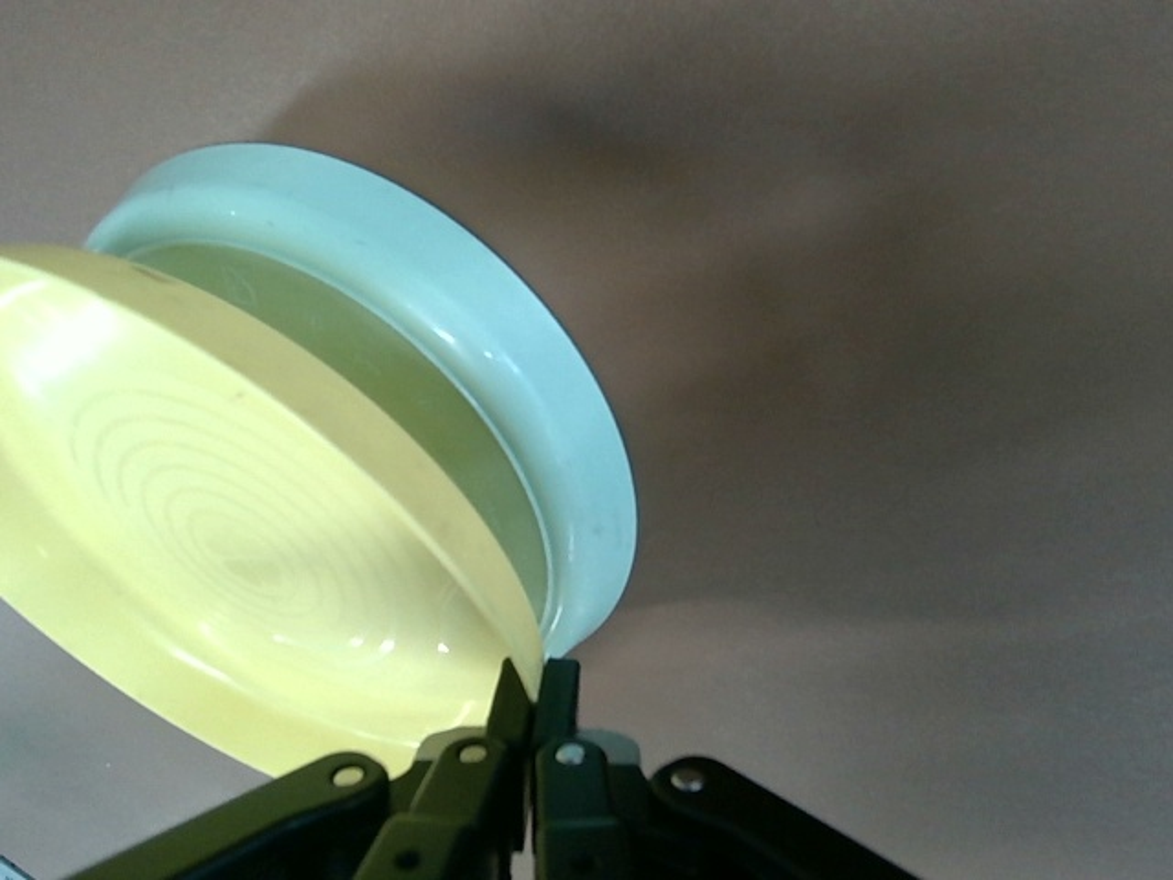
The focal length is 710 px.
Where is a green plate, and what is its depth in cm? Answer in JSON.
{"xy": [460, 312], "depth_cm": 14.6}
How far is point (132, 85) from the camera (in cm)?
16.9
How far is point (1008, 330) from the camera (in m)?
0.129
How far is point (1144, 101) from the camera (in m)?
0.105
